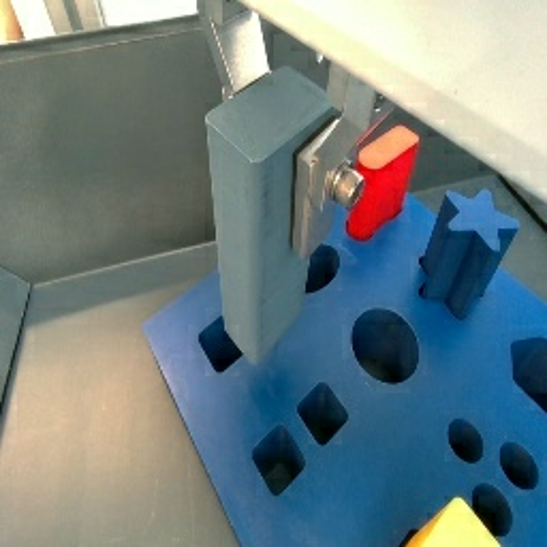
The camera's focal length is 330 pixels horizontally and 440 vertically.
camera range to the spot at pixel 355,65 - 8 centimeters.
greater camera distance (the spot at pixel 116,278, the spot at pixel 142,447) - The spot at pixel 116,278.
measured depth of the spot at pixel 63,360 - 28 centimeters.
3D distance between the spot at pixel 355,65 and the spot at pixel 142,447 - 23 centimeters.
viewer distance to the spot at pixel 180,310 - 24 centimeters.
